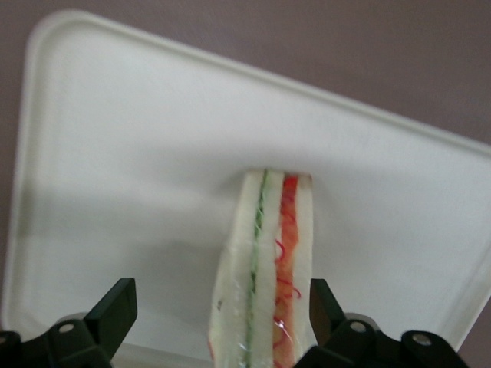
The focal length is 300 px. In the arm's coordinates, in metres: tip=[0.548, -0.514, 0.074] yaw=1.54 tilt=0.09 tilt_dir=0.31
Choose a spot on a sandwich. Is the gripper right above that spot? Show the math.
Sandwich: pixel (265, 268)
Where the gripper would land: (226, 274)
Offset right in the image: about 0.023 m
Offset up in the image: about 0.005 m
Image right, in the arm's axes = (cos(yaw), sin(yaw)) = (cos(1.54), sin(1.54)) = (0.031, 1.000)
Image up, in the arm's axes = (-sin(yaw), cos(yaw)) = (-1.000, 0.031)
Move = offset right * image right + offset up * image up = 0.023 * (0.031, 1.000) + 0.005 * (-1.000, 0.031) = (-0.004, 0.023) m
Target = tip + move = (0.548, -0.514) + (-0.004, 0.023) = (0.544, -0.491) m
Length of the move = sqrt((-0.004)^2 + 0.023^2) = 0.023 m
Lined up (within 0.02 m)? 0.023 >= 0.02, so no
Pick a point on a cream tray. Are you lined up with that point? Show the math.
Cream tray: pixel (138, 138)
Where the gripper would land: (226, 274)
Offset right in the image: about -0.063 m
Offset up in the image: about 0.074 m
Image right, in the arm's axes = (cos(yaw), sin(yaw)) = (cos(1.54), sin(1.54)) = (0.031, 1.000)
Image up, in the arm's axes = (-sin(yaw), cos(yaw)) = (-1.000, 0.031)
Move = offset right * image right + offset up * image up = -0.063 * (0.031, 1.000) + 0.074 * (-1.000, 0.031) = (-0.076, -0.061) m
Target = tip + move = (0.548, -0.514) + (-0.076, -0.061) = (0.472, -0.575) m
Length of the move = sqrt((-0.076)^2 + (-0.061)^2) = 0.097 m
Lined up (within 0.02 m)? 0.097 >= 0.02, so no
